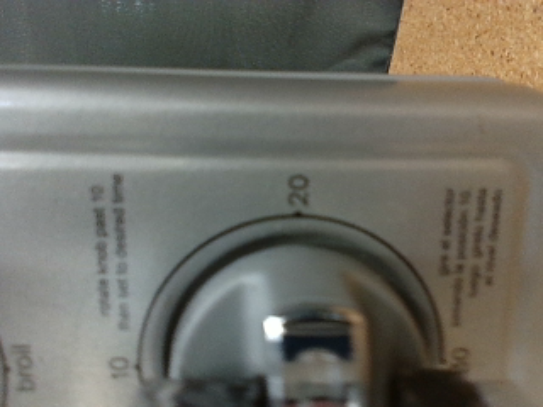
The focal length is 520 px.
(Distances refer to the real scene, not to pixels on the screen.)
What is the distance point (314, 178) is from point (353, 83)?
0.015 m

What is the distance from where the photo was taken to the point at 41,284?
6.9 centimetres

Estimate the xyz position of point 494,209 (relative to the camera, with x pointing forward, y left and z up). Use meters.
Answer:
(0.073, -0.030, -0.001)

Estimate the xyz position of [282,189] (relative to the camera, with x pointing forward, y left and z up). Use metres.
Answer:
(0.069, 0.000, 0.002)

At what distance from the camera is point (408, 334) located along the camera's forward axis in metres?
0.072

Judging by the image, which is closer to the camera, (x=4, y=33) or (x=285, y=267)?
(x=285, y=267)

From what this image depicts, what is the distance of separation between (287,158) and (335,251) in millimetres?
15

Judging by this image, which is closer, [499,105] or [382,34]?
[499,105]

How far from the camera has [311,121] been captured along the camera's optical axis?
6.8 centimetres

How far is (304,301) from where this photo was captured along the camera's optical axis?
6.6 centimetres

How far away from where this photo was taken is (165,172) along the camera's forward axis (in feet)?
0.221

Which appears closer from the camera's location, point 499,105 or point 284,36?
point 499,105

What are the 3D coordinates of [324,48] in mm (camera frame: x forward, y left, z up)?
(335, -29, 99)

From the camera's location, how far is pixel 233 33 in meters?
0.332

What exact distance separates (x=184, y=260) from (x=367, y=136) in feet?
0.097

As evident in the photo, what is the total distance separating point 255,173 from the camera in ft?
0.223

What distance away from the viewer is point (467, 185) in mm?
71

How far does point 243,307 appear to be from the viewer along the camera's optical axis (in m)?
0.068

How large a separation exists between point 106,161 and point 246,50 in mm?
284

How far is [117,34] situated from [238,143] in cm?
29.8

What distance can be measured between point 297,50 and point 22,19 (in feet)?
0.568
